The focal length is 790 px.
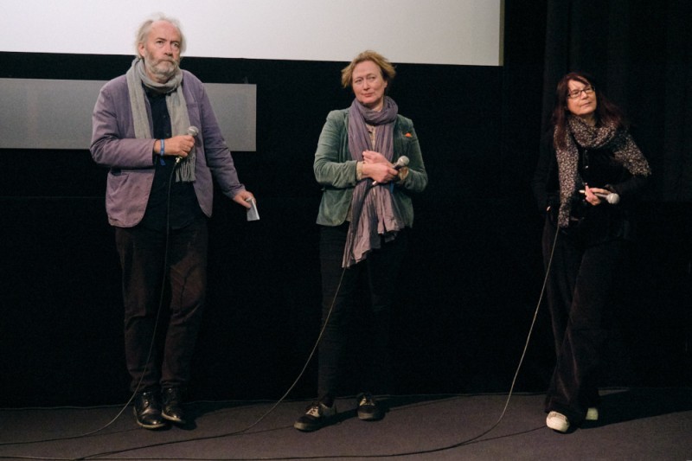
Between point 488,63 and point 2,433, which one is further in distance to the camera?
point 488,63

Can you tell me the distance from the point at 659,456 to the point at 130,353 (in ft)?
6.29

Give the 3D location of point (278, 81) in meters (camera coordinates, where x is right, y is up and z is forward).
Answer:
(-0.29, 0.63, 3.35)

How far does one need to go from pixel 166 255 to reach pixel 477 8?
1.73 meters

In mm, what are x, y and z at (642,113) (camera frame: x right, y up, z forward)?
(1357, 535, 3598)

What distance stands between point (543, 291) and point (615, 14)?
4.26 feet

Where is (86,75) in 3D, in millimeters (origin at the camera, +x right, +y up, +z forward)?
(-1060, 634, 3215)

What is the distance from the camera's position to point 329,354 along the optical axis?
2982 mm

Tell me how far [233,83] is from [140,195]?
764mm

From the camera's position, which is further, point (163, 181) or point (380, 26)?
point (380, 26)

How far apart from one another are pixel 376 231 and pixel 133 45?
1.16m

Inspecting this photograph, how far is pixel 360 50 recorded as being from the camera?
3.36 meters

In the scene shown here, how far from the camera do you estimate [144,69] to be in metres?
2.86

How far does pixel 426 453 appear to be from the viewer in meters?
2.71

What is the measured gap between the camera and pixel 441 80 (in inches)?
136

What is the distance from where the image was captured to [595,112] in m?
3.04

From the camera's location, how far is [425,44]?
3.41 meters

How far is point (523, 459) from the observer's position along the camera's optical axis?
2660mm

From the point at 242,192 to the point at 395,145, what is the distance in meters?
0.62

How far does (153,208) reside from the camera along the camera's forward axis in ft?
9.31
